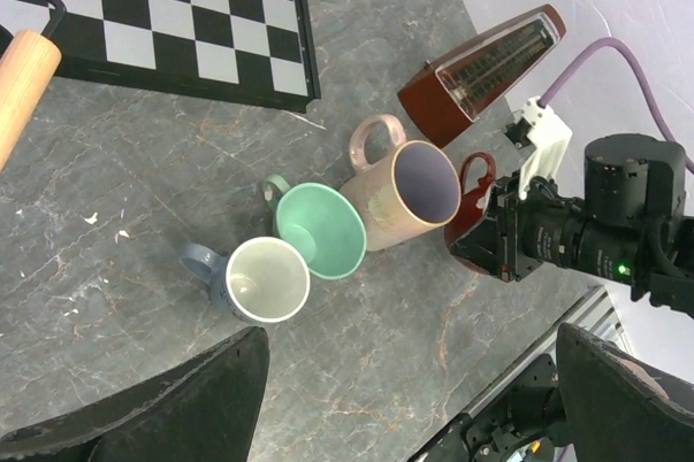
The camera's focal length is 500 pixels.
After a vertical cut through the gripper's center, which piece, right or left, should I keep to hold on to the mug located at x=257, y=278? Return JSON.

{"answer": "left"}

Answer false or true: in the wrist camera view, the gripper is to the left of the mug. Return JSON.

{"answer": "false"}

